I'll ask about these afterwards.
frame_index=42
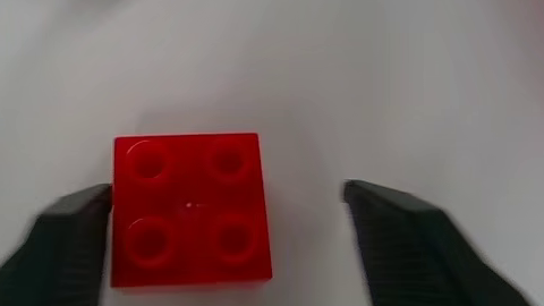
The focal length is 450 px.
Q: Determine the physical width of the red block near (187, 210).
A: Something like 3.1 cm.
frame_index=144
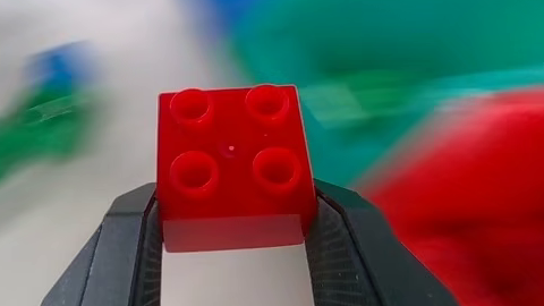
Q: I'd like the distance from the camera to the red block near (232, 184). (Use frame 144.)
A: The depth is 8.9 cm.
